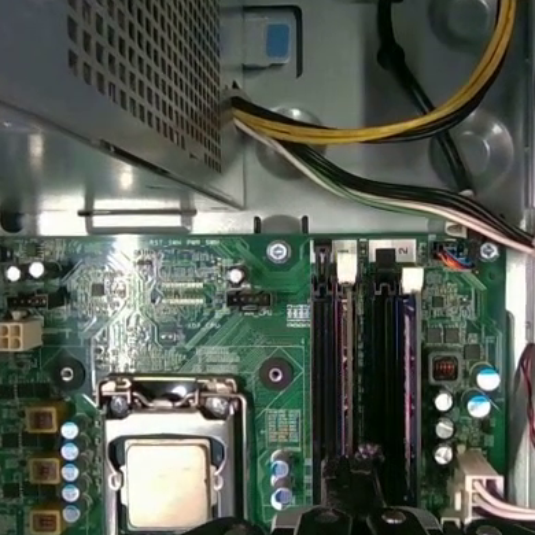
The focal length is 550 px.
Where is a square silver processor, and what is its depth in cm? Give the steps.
Pixel: (168, 472)
Opposite edges: (166, 439), (166, 530)
Size in pixels = 530 - 439 = 91 px
Real size ≈ 3.3 cm
Depth = focal length · real size / size in pixels = 550 · 3.3 / 91 = 19.9 cm
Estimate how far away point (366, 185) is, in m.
0.186
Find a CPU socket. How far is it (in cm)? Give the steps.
Pixel: (176, 431)
Opposite edges: (105, 468), (247, 461)
Size in pixels = √((247 - 105)² + (468 - 461)²) = 142 px
Real size ≈ 4.9 cm
Depth = focal length · real size / size in pixels = 550 · 4.9 / 142 = 19.0 cm
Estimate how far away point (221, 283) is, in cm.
19.1
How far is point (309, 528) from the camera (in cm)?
9.6
